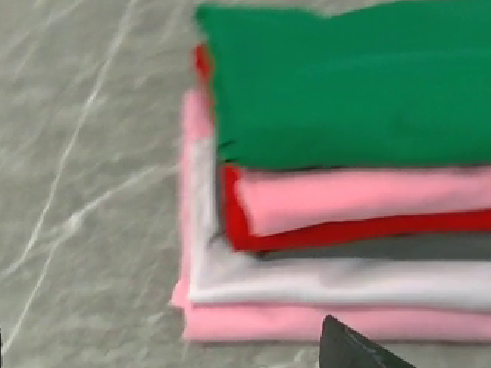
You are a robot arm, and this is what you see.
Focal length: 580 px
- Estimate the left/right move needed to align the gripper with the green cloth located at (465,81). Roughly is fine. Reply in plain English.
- Measured sideways from the fingers, the position of the green cloth located at (465,81) is 174 mm right.
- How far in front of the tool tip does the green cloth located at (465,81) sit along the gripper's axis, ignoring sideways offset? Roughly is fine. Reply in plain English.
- The along-axis distance from the fingertips to the green cloth located at (465,81) works out to 221 mm.
